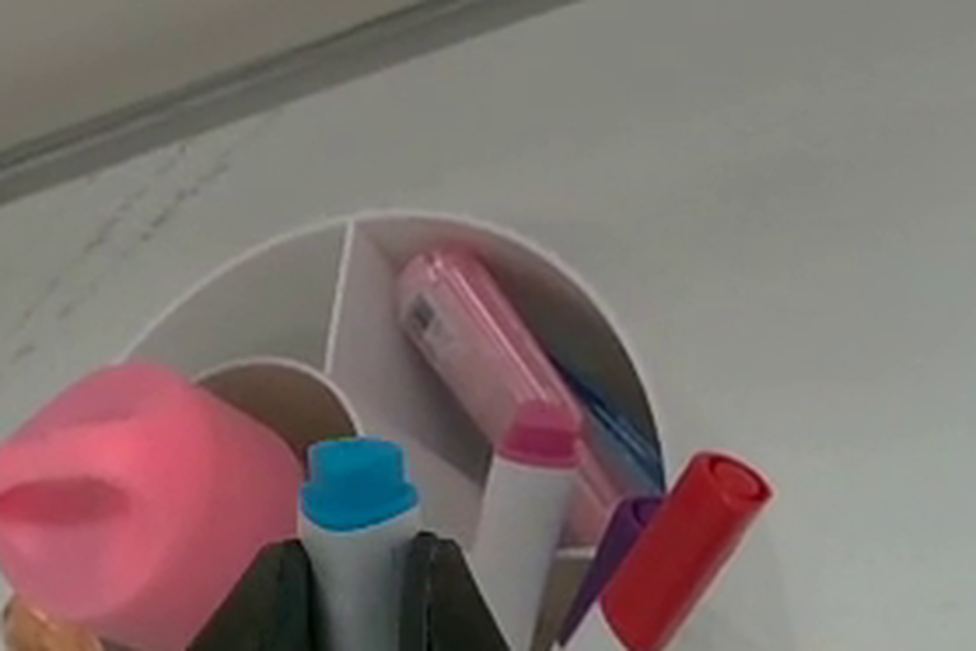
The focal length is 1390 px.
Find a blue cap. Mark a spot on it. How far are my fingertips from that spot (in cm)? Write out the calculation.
Where the fingertips would meet: pixel (367, 574), depth ≈ 14.9 cm
Blue cap: pixel (358, 488), depth ≈ 13.9 cm
Ahead = object depth − fingertip depth = 13.9 − 14.9 = -1.0 cm
Right of the fingertips ≈ -0.1 cm
Down from the fingertips ≈ -1.0 cm
Distance = √(ahead² + right² + down²) = √((-1.0)² + (-0.1)² + (-1.0)²) = 1.4 cm
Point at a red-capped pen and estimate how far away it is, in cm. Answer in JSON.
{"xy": [715, 498], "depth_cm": 18.9}
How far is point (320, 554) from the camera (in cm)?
13.9
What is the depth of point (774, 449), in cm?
32.0
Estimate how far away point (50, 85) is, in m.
0.503
